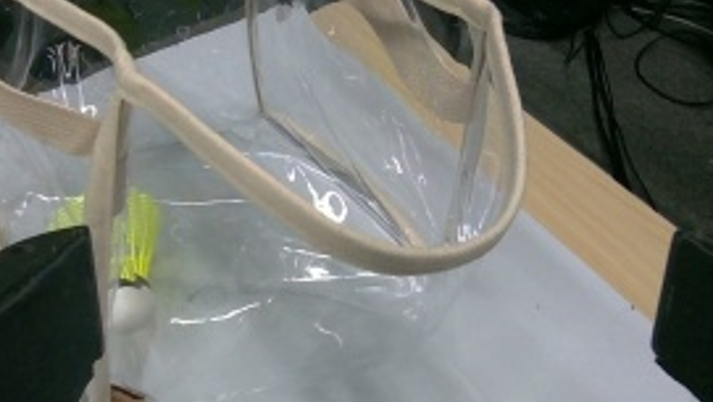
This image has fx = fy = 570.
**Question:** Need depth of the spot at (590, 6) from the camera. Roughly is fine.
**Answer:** 157 cm

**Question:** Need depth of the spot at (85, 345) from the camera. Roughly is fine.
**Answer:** 8 cm

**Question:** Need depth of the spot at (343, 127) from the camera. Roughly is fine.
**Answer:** 43 cm

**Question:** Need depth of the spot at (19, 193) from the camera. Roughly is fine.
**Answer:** 38 cm

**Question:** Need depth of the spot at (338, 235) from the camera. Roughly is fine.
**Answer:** 14 cm

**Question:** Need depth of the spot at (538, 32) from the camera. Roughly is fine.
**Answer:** 160 cm

